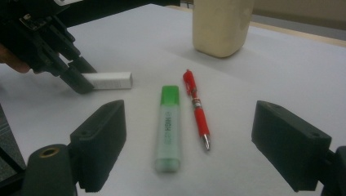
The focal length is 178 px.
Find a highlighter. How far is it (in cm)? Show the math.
Position in the image: (168, 124)
Edge pixels: (157, 128), (180, 128)
Size in pixels = 180 − 157 = 23 px
Actual size ≈ 2.5 cm
Depth = focal length × actual size ÷ size in pixels = 178 × 2.5 ÷ 23 = 19.3 cm
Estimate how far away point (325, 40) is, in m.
0.41
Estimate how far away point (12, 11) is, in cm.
18.1
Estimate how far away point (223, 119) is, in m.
0.21
